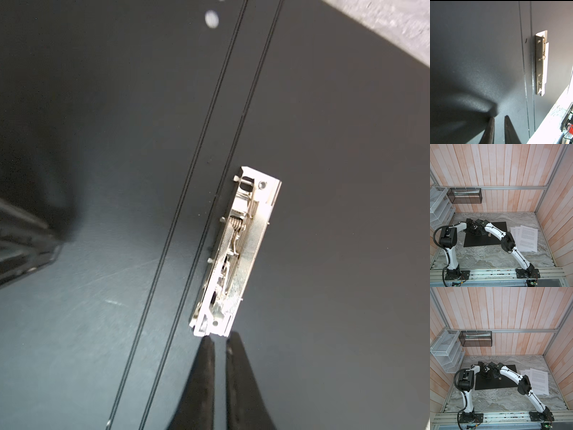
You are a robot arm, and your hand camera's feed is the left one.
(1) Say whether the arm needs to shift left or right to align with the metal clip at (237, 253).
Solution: right
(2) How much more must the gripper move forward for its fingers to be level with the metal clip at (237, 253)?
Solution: 6.2cm
